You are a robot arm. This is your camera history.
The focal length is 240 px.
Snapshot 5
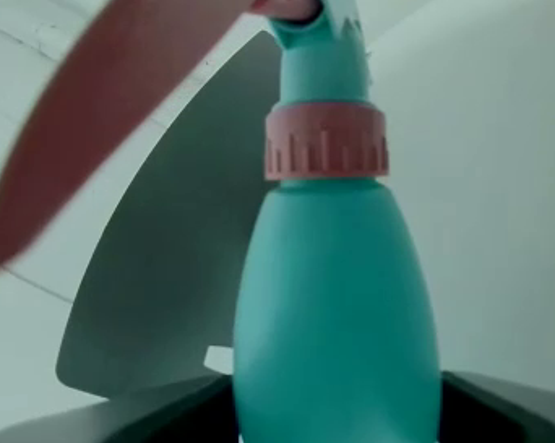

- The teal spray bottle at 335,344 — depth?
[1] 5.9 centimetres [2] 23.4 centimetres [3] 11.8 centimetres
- 1
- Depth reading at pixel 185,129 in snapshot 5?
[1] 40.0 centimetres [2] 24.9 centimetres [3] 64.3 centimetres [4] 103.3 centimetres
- 1
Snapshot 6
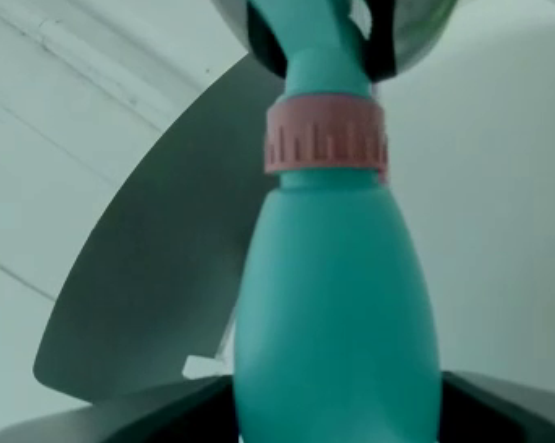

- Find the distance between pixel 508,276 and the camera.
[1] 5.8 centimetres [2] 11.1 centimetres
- 2
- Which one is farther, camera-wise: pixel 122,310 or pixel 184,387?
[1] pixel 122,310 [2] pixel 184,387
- 1
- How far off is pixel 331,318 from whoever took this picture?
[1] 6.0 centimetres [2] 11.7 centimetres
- 1
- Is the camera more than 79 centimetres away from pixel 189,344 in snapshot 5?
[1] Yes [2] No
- 2
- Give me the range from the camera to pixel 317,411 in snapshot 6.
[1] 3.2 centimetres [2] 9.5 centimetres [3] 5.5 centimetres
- 3
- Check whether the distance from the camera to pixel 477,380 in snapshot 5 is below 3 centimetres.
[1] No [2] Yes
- 1
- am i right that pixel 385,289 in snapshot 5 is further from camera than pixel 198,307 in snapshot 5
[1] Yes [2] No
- 2
